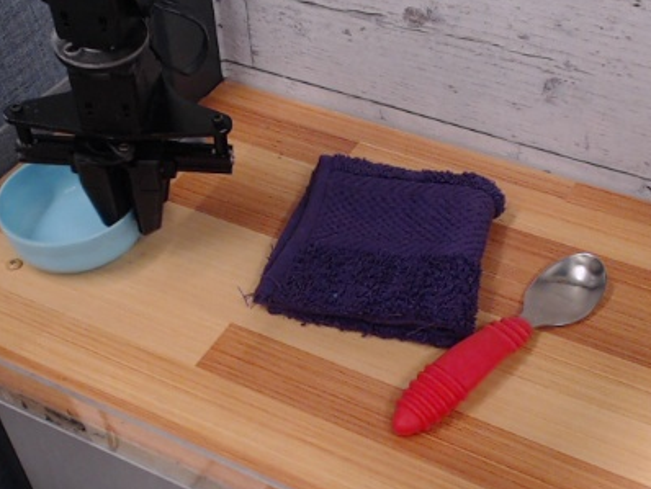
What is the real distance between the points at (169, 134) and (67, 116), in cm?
4.8
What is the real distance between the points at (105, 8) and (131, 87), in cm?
4.1
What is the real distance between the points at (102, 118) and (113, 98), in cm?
1.4
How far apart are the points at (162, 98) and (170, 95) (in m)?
0.004
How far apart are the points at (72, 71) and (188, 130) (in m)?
0.060
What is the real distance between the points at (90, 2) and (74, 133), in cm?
7.6
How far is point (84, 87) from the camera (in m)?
0.427
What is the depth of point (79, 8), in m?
0.395
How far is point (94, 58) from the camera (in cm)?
41.1
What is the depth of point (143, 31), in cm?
42.2
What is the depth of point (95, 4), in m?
0.392
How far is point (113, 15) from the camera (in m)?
0.396
